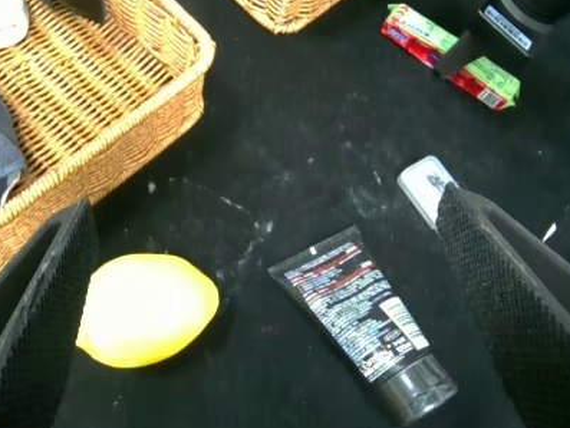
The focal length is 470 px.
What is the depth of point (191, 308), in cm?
26.7
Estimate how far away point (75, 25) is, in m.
0.372
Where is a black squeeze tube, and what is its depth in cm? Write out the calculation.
Pixel: (332, 277)
Endpoints: (311, 247), (419, 418)
Apparent size = √((419 - 311)² + (418 - 247)²) = 202 px
Physical size ≈ 12.9 cm
Distance from the camera = focal length · physical size / apparent size = 470 · 12.9 / 202 = 30.0 cm
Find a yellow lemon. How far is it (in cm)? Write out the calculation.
Pixel: (154, 296)
Endpoints: (137, 366), (163, 254)
Apparent size = √((163 - 137)² + (366 - 254)²) = 115 px
Physical size ≈ 6.5 cm
Distance from the camera = focal length · physical size / apparent size = 470 · 6.5 / 115 = 26.6 cm
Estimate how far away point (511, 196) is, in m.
0.383
